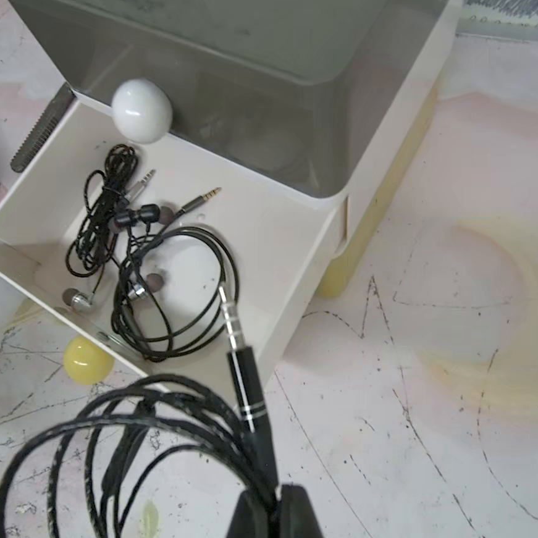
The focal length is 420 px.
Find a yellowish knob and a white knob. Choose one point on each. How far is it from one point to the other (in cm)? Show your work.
Yellowish knob: pixel (86, 362), depth ≈ 23.7 cm
White knob: pixel (139, 99), depth ≈ 19.4 cm
Gap in the image plane ≈ 13.1 cm
Depth gap = 23.7 - 19.4 = 4.3 cm
Straight-line distance = √(gap in the image plane² + depth gap²) = √(13.1² + 4.3²) = 13.8 cm
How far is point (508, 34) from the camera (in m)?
0.42
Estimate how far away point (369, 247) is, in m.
0.35
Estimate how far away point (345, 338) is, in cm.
33.0
